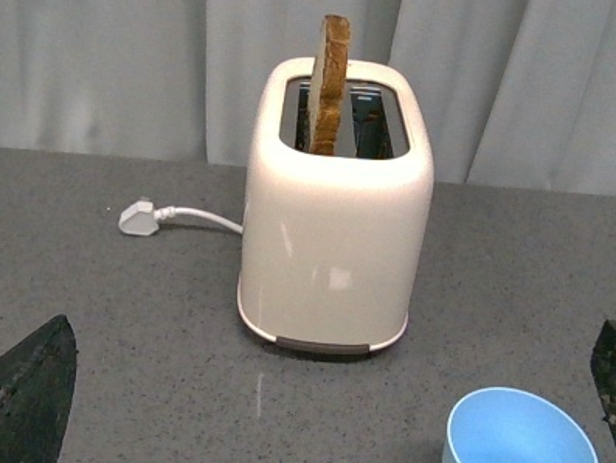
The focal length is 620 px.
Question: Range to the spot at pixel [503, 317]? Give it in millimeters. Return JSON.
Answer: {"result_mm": 546}

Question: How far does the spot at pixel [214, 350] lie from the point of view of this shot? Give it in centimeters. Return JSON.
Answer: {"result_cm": 48}

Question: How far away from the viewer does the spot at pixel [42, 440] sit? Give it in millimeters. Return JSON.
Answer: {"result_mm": 85}

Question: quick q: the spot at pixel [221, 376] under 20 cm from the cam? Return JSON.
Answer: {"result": false}

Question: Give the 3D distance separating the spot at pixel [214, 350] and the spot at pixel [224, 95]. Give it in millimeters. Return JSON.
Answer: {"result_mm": 323}

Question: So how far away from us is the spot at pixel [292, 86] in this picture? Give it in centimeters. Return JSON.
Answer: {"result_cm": 50}

